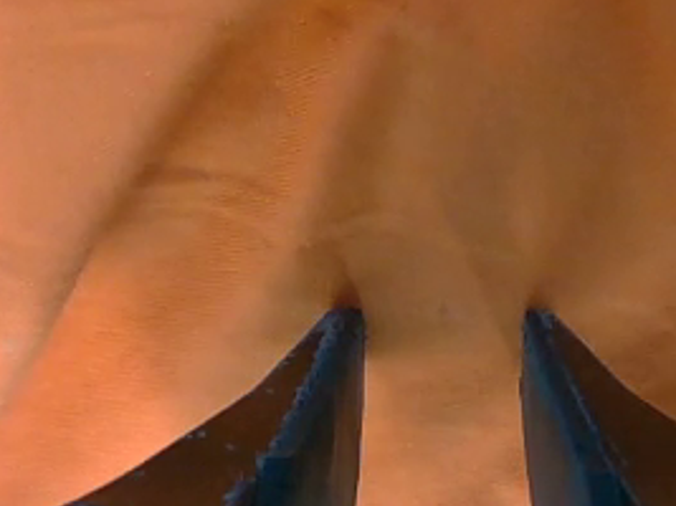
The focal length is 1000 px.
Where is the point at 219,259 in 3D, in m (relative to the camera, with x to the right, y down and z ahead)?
(-0.017, 0.001, 0.148)

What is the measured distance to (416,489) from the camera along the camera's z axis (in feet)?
0.532

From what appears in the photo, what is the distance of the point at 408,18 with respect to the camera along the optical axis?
0.127 m

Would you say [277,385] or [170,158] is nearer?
[277,385]

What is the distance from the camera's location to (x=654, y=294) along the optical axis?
0.440 feet

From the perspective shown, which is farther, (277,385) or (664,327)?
(664,327)

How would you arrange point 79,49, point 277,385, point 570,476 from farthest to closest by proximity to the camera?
point 79,49, point 277,385, point 570,476

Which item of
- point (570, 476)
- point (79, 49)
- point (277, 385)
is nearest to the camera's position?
point (570, 476)

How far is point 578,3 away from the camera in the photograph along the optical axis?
12.1cm

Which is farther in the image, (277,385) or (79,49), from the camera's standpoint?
(79,49)

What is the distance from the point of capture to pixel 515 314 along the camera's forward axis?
0.143 m

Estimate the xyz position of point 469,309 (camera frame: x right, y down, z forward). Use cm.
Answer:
(1.9, 0.8, 14.4)

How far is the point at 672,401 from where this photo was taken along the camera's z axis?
0.463 ft

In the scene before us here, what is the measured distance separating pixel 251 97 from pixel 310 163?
0.039 ft

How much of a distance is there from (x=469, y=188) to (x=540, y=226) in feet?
0.037

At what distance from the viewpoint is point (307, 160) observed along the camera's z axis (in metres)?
0.138

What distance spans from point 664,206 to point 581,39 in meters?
0.025

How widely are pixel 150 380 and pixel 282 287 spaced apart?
0.091ft

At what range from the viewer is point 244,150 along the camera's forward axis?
14.1 centimetres

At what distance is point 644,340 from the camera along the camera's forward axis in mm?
138

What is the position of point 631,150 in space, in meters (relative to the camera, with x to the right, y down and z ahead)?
(0.039, -0.013, 0.127)
